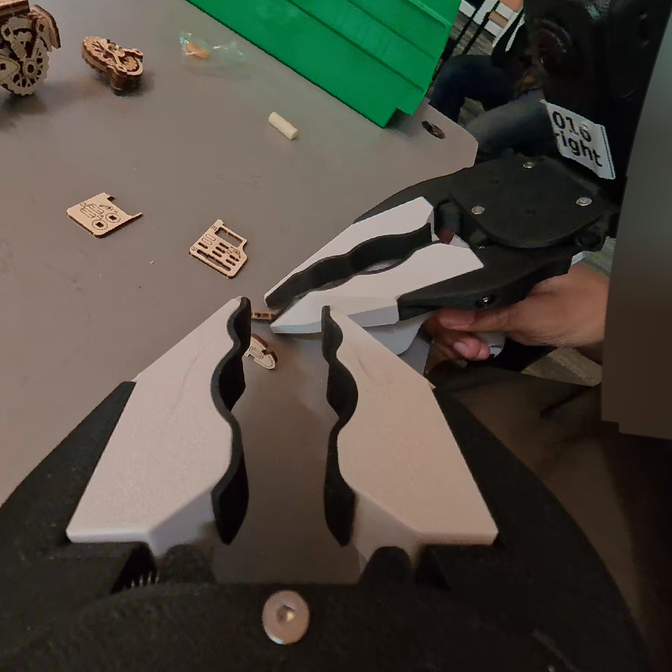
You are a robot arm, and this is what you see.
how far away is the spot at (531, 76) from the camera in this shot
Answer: Roughly 164.6 centimetres.
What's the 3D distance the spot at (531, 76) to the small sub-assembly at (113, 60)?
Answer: Roughly 183.1 centimetres.
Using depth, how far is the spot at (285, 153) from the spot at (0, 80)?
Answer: Roughly 18.7 centimetres.
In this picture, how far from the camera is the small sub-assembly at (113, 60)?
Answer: Roughly 25.9 centimetres.
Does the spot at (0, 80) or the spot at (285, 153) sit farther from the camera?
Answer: The spot at (285, 153).
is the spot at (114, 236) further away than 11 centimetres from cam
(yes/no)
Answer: Yes.
